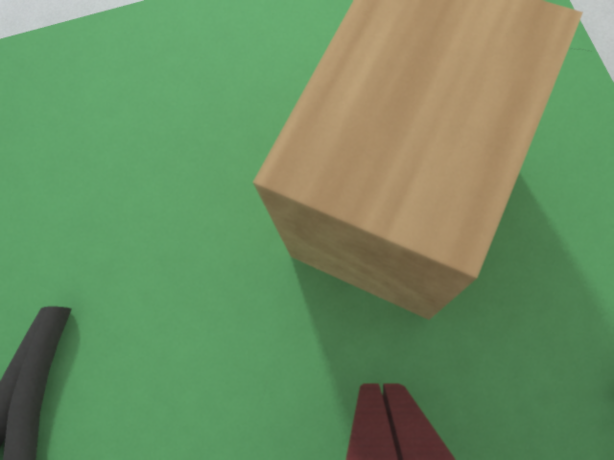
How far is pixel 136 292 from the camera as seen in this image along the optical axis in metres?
0.116

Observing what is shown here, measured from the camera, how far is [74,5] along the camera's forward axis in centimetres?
15.0

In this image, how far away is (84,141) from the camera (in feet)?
0.429

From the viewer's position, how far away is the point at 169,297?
0.377 feet

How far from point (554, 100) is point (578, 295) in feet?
0.164

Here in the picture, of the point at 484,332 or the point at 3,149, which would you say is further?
the point at 3,149

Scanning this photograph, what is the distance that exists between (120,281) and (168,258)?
0.042ft

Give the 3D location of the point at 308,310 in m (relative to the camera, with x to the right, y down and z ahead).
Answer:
(0.000, 0.019, 0.111)

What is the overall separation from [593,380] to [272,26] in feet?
0.392

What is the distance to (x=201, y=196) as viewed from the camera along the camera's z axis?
12.2 centimetres

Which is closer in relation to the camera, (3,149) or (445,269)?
(445,269)

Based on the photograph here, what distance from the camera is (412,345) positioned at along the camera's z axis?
106 mm

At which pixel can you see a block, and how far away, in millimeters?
[413,141], 72 millimeters

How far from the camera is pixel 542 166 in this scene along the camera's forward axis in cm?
11.6

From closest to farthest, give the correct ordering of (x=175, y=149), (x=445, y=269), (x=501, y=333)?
(x=445, y=269), (x=501, y=333), (x=175, y=149)

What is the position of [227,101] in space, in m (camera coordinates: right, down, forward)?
(-0.022, -0.035, 0.130)

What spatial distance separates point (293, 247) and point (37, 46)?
0.343ft

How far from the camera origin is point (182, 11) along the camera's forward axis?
14.1cm
